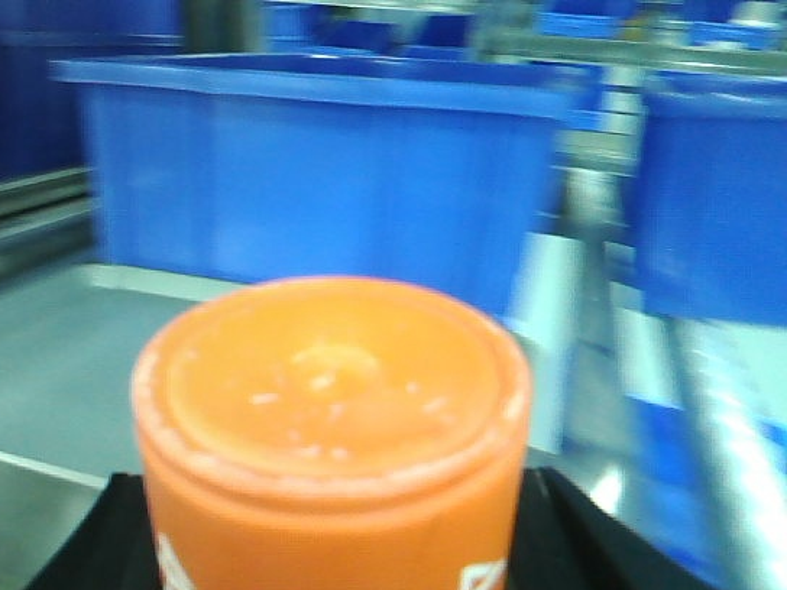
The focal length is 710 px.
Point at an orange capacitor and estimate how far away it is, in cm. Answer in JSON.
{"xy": [332, 422], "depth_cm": 7.6}
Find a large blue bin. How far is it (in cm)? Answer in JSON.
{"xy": [248, 167], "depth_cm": 50.3}
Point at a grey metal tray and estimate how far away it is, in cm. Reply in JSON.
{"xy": [20, 372], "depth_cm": 41.6}
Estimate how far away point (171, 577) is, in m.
0.082
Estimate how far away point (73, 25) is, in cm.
85.0
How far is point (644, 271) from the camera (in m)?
0.553
